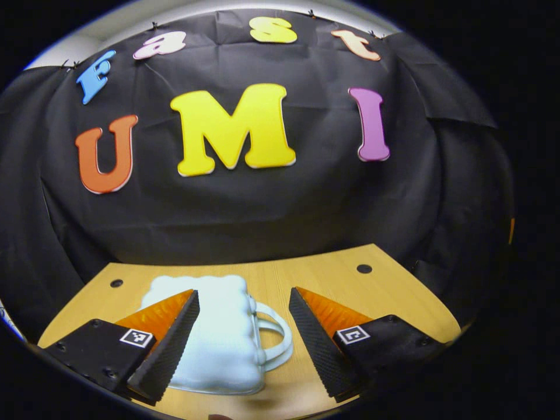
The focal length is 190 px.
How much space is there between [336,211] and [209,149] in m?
0.482

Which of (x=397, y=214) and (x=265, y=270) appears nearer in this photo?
(x=265, y=270)

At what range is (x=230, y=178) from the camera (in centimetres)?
54.8

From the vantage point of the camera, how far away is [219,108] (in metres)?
0.479

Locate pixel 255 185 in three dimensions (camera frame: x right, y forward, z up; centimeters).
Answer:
(-7.3, 56.7, 8.7)

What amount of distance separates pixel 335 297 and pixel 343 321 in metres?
0.406

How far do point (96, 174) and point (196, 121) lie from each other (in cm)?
47.0

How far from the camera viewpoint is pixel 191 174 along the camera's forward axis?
522mm

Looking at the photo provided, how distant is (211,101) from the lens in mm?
467

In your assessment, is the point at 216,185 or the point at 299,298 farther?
the point at 216,185

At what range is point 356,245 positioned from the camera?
2.317 feet

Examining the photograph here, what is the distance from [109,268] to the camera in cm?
48.5

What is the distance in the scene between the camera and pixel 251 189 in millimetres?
568

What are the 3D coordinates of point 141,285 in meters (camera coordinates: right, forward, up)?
(-0.439, 0.438, -0.286)

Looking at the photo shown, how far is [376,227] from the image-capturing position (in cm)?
69.3

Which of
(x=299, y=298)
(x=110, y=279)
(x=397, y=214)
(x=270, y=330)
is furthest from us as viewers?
(x=397, y=214)

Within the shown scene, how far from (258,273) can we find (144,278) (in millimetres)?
401

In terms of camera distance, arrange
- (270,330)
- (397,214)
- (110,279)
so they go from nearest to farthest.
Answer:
(270,330) < (110,279) < (397,214)

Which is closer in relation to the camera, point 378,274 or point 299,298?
point 299,298

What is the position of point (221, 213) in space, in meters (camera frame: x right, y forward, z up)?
(-0.184, 0.573, -0.011)

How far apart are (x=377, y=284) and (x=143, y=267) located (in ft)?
2.646

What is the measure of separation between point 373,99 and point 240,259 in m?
0.872

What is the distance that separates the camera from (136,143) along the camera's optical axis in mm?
456
